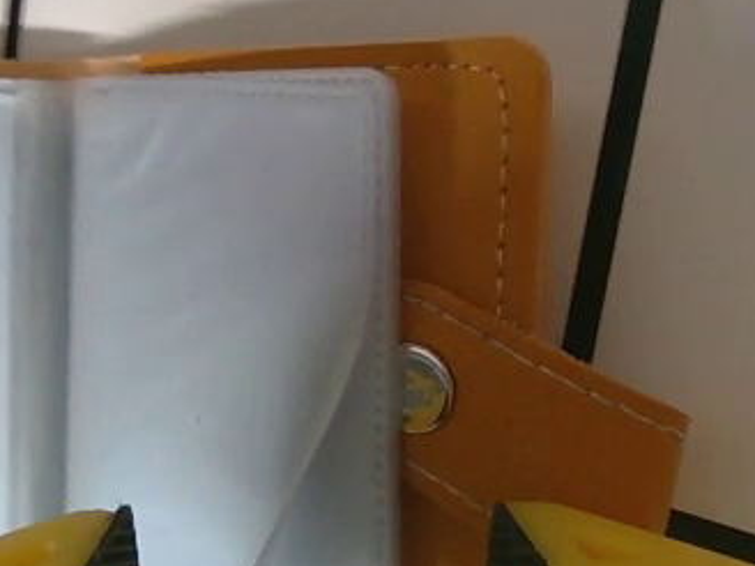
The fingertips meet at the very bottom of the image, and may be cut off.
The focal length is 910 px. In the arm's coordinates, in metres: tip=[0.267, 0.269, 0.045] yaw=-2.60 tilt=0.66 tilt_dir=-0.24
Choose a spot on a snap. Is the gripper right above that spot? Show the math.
Snap: at (429, 389)
Spot straight below the gripper: (349, 527)
Gap right in the picture ≈ 0.009 m
Gap up in the picture ≈ 0.017 m
Picture right, in the arm's axes = (cos(yaw), sin(yaw)) = (cos(-2.60), sin(-2.60)) = (-0.857, -0.516)
Picture up, in the arm's axes = (-sin(yaw), cos(yaw)) = (0.516, -0.857)
Move = gap right · picture right + gap up · picture up = 0.009 · (-0.857, -0.516) + 0.017 · (0.516, -0.857) = (0.001, -0.019) m
Goal = tip + move = (0.267, 0.269) + (0.001, -0.019) = (0.268, 0.250) m
Length of the move = √(0.001² + (-0.019)²) = 0.019 m
Lined up (within 0.02 m)? 0.019 < 0.02, so yes
